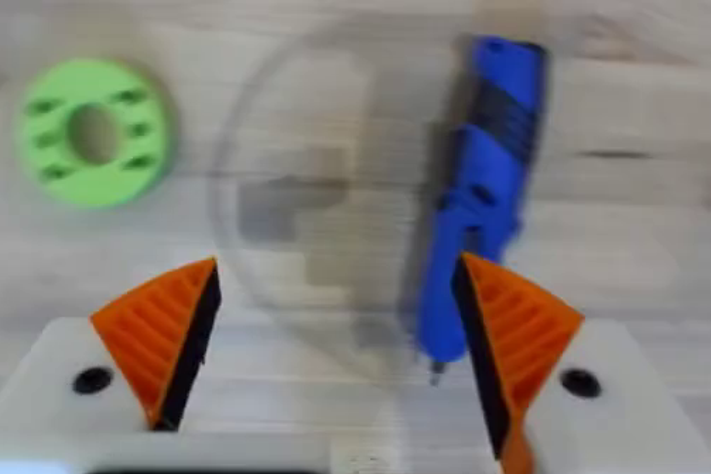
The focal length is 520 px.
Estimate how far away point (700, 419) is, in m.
0.407
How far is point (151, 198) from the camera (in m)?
0.346
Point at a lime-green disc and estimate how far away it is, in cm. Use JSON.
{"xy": [98, 84], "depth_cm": 30.7}
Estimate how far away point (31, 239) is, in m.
0.352
